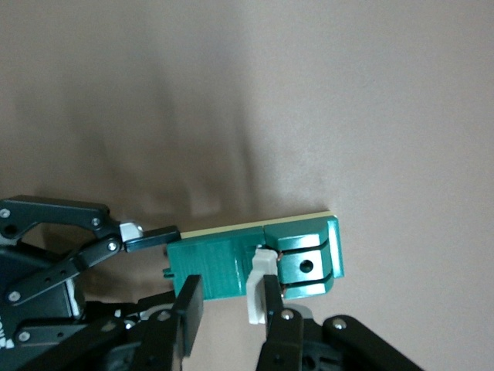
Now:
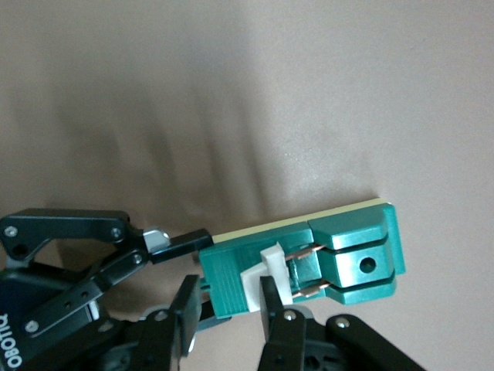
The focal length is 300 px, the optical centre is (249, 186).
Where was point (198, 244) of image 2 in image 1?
[167, 238]
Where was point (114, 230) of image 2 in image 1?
[94, 220]
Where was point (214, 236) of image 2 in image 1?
[182, 233]
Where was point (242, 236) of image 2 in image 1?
[206, 234]
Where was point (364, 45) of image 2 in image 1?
[325, 80]
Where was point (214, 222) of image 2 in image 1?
[184, 220]
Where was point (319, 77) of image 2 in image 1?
[284, 103]
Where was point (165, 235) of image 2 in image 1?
[139, 228]
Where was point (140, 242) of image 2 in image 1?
[116, 232]
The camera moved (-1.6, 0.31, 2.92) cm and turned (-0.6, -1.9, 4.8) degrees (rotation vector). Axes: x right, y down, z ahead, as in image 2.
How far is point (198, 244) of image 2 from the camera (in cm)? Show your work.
Match in image 1: (167, 238)
Lens distortion: small
With the camera's turn undone = (167, 238) rotated by (0.6, 1.9, -4.8) degrees = (182, 241)
Shift in x = 182 − 198 = -16 px
Pixels from centre = 182 − 249 = -67 px
Depth = (focal length × move right − pixels from centre × move ahead) / shift = (300 × (-1.6) − (-67) × 2.92) / (-16) = (-480 − (-195.64)) / (-16) = -284.36 / (-16) = 17.8 cm
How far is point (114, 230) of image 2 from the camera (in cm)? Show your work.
Match in image 1: (94, 220)
Lens distortion: small
With the camera's turn undone = (94, 220) rotated by (0.6, 1.9, -4.8) degrees = (110, 229)
Shift in x = 110 − 114 = -4 px, too small to triangulate
Depth ≈ 15.9 cm
